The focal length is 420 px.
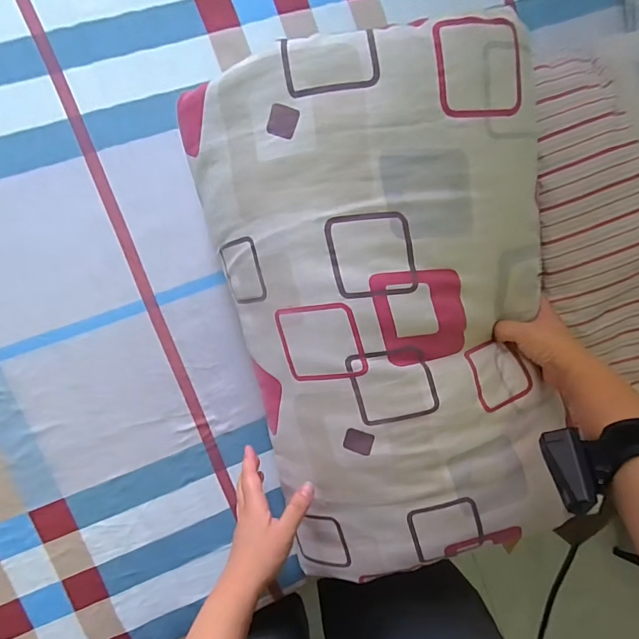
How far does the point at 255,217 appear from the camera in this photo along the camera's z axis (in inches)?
16.74

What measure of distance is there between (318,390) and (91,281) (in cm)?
33.3

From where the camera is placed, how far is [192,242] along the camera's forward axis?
56.5 centimetres

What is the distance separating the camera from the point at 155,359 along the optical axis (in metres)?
0.550

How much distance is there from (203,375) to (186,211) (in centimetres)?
20.8

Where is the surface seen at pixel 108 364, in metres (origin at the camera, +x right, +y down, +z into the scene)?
(-0.266, 0.061, 0.545)

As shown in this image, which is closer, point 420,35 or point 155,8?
point 420,35

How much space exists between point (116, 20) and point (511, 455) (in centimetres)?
70.5

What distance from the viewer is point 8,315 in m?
0.536

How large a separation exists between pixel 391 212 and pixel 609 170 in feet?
0.896

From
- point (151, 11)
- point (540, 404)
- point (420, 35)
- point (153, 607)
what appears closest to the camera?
point (420, 35)

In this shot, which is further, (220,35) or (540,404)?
(220,35)

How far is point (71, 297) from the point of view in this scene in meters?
0.549

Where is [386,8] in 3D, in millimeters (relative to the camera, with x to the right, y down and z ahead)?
(94, -416, 624)

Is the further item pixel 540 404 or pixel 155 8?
pixel 155 8

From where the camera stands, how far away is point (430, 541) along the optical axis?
42.5 cm

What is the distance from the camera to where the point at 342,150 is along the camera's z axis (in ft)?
1.281

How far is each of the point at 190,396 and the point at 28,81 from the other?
0.411m

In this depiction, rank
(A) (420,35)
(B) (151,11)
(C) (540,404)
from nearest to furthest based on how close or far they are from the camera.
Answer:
1. (A) (420,35)
2. (C) (540,404)
3. (B) (151,11)

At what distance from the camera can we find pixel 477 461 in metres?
0.426

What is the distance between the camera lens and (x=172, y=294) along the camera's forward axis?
1.828 feet

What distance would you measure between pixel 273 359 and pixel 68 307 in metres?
0.291

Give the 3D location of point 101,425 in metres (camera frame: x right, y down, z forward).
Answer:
(-0.278, 0.139, 0.543)
